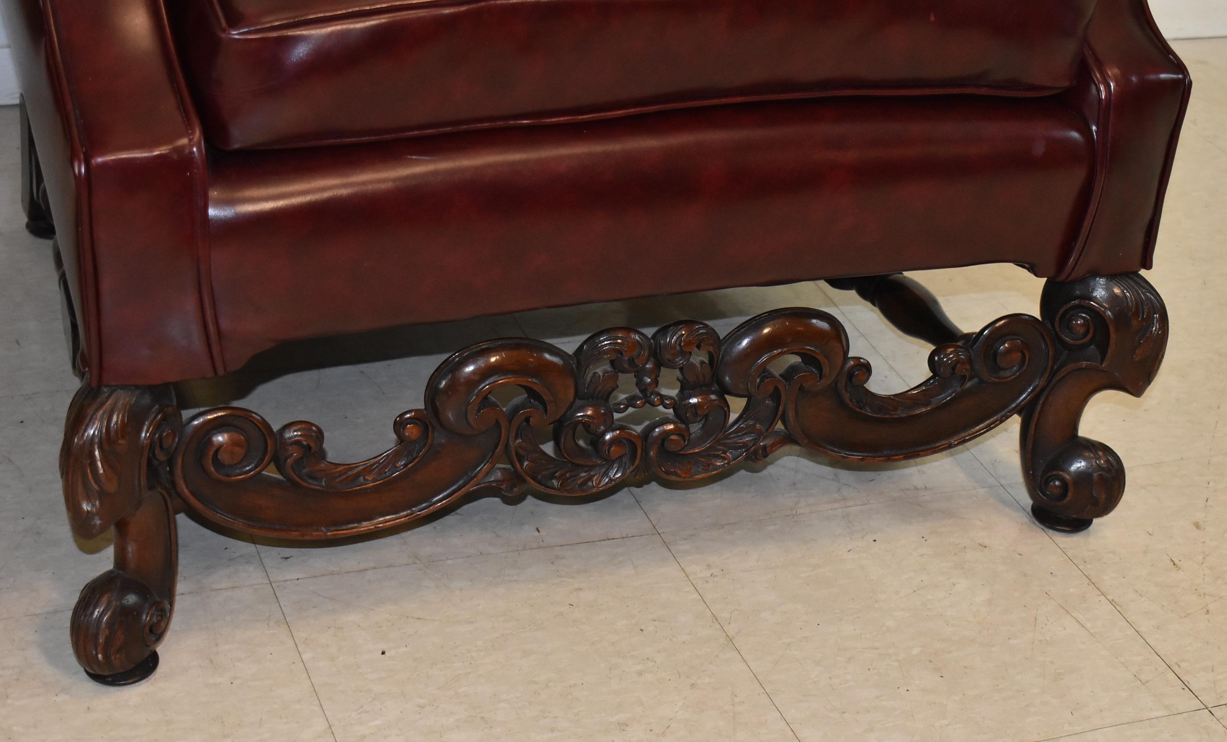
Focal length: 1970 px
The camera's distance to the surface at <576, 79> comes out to 1.2 metres.
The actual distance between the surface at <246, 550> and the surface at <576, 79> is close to 0.4 metres.
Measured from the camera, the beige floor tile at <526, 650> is 1.3 metres away.
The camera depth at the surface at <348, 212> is 1.2 metres.
